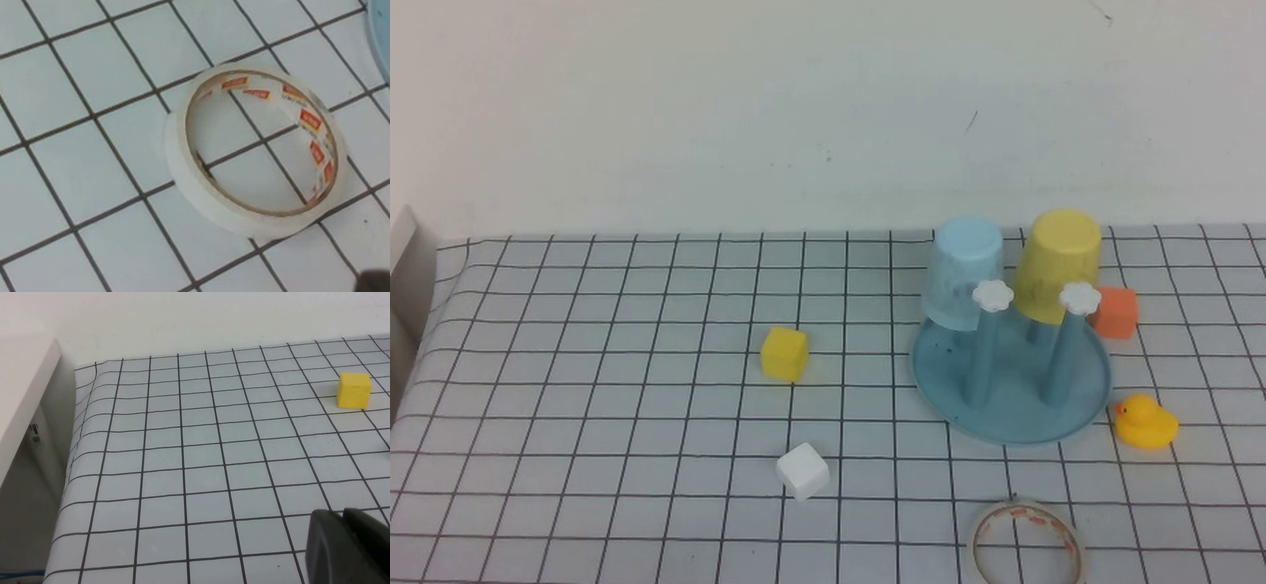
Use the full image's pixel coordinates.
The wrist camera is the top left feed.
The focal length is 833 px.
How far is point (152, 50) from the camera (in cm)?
45.9
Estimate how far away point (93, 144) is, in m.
0.420
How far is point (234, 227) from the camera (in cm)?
41.2
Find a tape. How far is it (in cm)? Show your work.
Position in the image: (258, 150)
Opposite edges: (195, 77), (312, 223)
Size in pixels = sqrt((312 - 195)^2 + (223 - 77)^2) = 187 px
Real size ≈ 9.4 cm
Depth = focal length * real size / size in pixels = 833 * 9.4 / 187 = 41.9 cm
